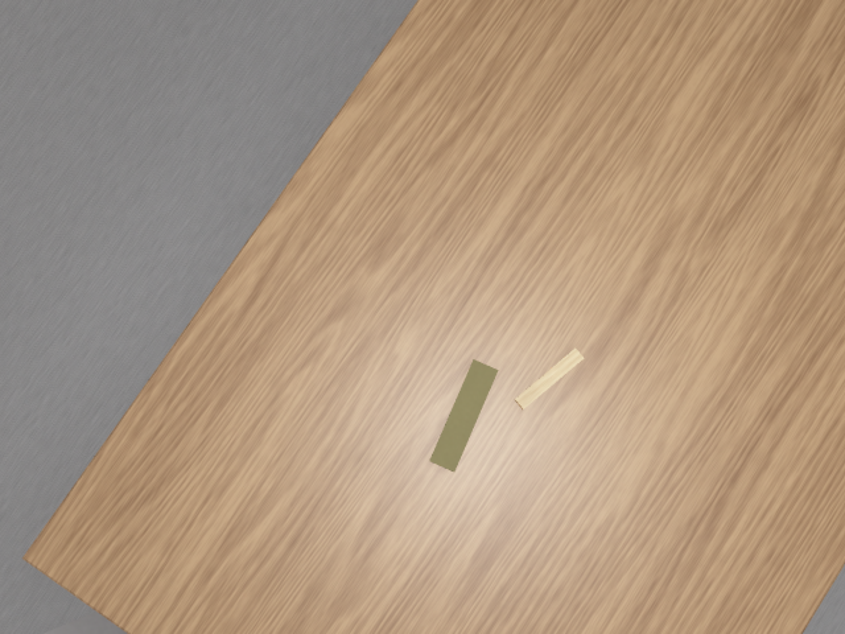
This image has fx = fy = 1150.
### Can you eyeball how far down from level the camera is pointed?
About 82 degrees

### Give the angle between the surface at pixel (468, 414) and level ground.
About 0 degrees

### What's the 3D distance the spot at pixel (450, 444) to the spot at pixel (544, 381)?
About 9.7 cm

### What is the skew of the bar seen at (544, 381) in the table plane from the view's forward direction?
About 46 degrees

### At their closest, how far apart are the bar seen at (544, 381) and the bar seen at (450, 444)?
About 2.2 cm

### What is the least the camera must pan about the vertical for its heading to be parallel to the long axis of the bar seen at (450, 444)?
About 20 degrees

